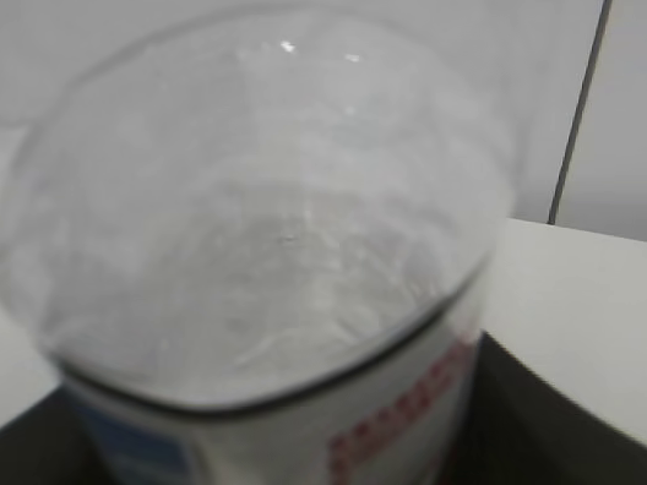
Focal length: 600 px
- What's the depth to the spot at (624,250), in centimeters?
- I'd say 32.0 cm.
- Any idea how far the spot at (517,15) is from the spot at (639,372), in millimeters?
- Close to 171 mm.
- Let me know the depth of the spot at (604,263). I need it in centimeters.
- Around 31.3 cm.
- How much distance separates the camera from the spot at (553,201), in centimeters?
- Estimated at 34.4 cm.
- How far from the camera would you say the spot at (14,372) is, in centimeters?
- Looks like 27.6 cm.
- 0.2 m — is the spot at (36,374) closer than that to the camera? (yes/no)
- no
